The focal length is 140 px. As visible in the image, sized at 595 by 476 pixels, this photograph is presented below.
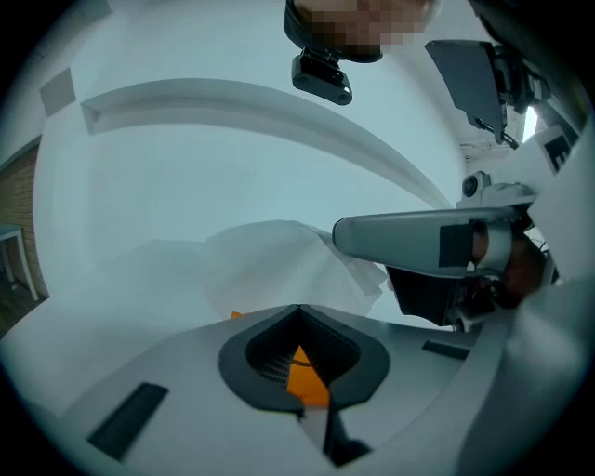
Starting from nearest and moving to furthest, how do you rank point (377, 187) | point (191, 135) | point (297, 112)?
point (191, 135)
point (297, 112)
point (377, 187)

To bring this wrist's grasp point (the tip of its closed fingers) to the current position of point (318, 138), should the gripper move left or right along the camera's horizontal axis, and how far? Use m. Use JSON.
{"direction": "right", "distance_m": 0.121}

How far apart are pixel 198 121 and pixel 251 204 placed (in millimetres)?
513

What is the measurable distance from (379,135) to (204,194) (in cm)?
106.6

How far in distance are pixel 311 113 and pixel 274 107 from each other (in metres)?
0.20

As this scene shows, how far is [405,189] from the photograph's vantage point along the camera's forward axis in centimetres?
111.6

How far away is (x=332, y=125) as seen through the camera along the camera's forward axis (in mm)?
678

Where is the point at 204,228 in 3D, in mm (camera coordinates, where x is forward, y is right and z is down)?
(614, -449, -40)

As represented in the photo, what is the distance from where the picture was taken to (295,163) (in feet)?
2.34

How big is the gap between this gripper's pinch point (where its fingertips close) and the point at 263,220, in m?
0.65

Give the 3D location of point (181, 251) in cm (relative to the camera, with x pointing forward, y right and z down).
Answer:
(52.2, -51.4, 6.8)

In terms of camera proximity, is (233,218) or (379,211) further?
(379,211)

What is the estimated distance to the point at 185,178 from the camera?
1.740 feet

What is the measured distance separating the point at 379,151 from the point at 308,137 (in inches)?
21.78

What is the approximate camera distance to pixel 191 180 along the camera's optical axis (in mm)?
544

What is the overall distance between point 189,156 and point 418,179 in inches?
72.45

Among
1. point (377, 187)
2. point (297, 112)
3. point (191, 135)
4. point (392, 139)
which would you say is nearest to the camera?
point (191, 135)

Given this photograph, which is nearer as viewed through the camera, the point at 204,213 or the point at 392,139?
the point at 204,213

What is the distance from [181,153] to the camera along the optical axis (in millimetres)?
495

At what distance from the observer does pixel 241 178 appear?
63.2 centimetres

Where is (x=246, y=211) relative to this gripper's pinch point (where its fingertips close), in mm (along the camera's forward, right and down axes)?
(567, -259, -179)

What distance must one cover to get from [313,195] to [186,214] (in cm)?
68.0

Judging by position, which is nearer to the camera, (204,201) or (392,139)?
(204,201)

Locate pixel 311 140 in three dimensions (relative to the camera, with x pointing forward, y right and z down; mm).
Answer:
(717, 88, -555)

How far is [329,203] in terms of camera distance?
83.8cm

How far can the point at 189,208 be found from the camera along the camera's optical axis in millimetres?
567
